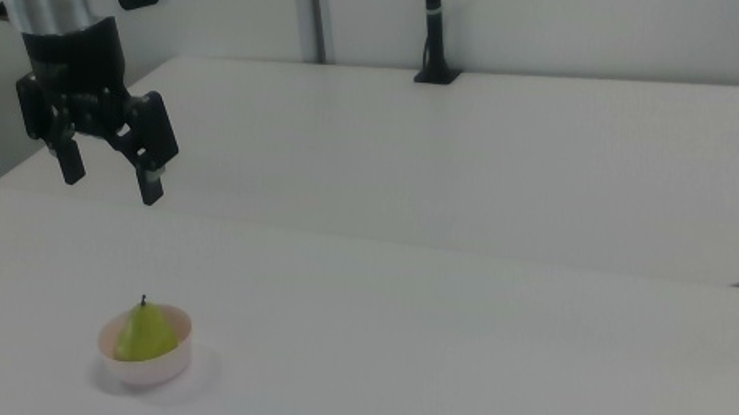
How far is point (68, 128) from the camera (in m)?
0.87
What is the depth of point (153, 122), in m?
0.82
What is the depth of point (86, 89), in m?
0.80
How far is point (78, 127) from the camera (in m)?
0.85
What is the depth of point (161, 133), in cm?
82.2
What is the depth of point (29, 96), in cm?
86.1
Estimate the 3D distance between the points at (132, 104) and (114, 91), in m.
0.02
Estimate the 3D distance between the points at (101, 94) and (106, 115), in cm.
2.0
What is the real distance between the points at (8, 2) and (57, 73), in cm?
6.5
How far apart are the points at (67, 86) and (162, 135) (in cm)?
8.8
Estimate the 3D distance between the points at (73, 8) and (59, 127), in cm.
13.5
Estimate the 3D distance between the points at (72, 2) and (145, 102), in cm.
9.8
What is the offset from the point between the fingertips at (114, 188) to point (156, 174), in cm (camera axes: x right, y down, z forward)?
4.4, -0.9, -4.1
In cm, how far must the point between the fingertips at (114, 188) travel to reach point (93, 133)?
6.6
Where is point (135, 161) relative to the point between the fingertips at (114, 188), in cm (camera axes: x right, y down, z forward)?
2.9, -1.8, -5.9
